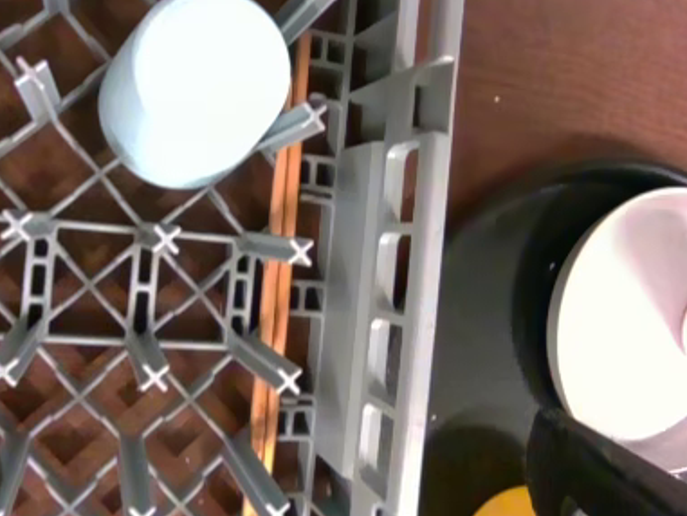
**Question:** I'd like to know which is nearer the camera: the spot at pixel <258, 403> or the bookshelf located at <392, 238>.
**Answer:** bookshelf not visible

**Question:** Along the viewing direction, how far away is the spot at pixel <80, 119>, in centimeters? No need to be exact. Leave out the unit.
**Answer:** 27

**Question:** How far is the spot at pixel <260, 455> to the spot at pixel <177, 365>, in centimeters? No need to be exact. Leave out the unit.
**Answer:** 6

**Question:** Is the spot at pixel <523, 98> located more distant from the camera compared to the blue cup located at <195, 83>? Reply YES or NO.
**Answer:** YES

